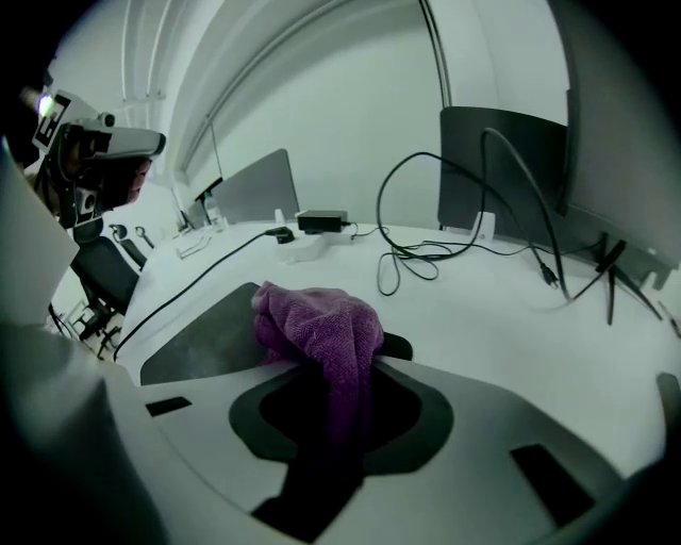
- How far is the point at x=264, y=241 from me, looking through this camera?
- approximately 0.437 m
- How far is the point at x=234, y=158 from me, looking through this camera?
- approximately 0.951 m
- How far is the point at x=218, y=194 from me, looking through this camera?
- approximately 0.782 m
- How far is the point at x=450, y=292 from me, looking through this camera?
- approximately 0.171 m
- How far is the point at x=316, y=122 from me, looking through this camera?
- approximately 0.559 m
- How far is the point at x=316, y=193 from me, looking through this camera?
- approximately 0.762 m
